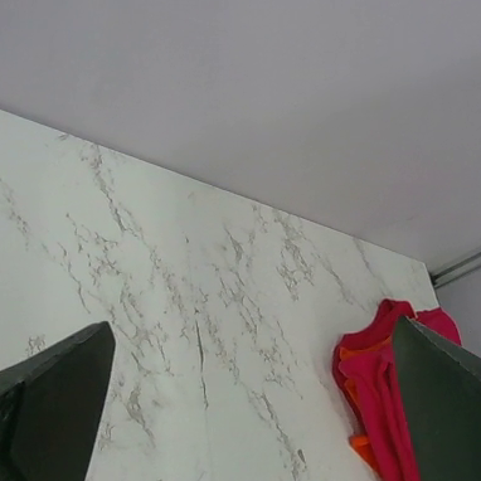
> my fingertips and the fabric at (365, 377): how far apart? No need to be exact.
43 cm
